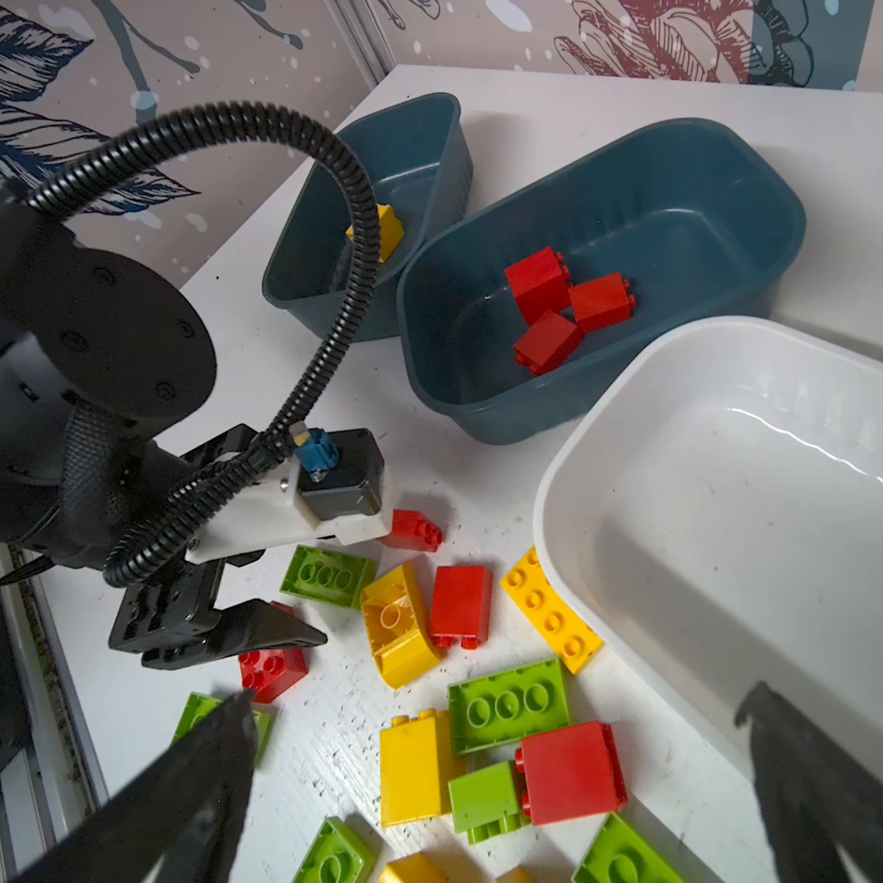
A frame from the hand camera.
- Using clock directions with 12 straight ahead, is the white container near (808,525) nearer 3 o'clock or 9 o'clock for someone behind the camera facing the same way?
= 3 o'clock
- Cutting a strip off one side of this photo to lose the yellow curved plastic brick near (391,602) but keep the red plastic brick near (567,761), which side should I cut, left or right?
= left
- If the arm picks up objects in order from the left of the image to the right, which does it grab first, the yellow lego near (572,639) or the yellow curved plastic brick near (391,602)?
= the yellow curved plastic brick
